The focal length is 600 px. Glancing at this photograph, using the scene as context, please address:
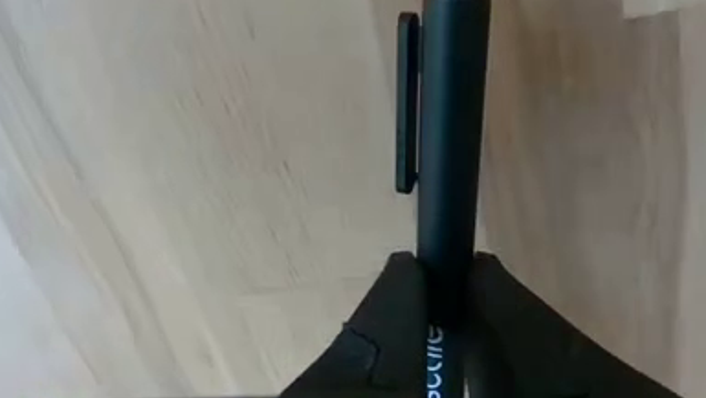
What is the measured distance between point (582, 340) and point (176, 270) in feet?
0.309

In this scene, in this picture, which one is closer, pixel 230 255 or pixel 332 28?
pixel 332 28

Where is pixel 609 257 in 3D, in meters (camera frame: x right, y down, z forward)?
(0.056, 0.013, 0.125)

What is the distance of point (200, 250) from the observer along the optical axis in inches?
5.26

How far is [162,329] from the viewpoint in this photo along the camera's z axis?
0.147 m

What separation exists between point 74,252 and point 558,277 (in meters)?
0.108

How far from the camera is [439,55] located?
8.5 cm

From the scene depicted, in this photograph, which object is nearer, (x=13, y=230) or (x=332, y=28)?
(x=332, y=28)

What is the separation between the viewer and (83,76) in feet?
0.378

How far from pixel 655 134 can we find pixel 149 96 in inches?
3.84

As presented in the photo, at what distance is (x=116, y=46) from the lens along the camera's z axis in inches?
4.39

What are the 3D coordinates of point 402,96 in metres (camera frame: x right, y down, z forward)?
(0.008, -0.016, 0.095)

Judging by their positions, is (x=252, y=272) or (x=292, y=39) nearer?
(x=292, y=39)

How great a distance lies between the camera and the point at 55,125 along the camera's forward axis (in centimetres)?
12.1

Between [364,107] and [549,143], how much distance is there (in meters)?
0.037

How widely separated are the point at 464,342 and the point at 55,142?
8.9 cm

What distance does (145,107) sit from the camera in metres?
0.117

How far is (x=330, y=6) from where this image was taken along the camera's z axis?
104mm

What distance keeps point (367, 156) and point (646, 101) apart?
54mm

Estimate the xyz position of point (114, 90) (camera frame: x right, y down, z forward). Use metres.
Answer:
(-0.045, -0.021, 0.116)

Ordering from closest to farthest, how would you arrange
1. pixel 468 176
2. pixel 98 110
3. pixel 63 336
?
pixel 468 176 → pixel 98 110 → pixel 63 336

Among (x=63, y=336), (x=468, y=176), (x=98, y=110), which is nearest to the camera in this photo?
(x=468, y=176)

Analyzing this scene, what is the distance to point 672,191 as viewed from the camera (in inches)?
4.55
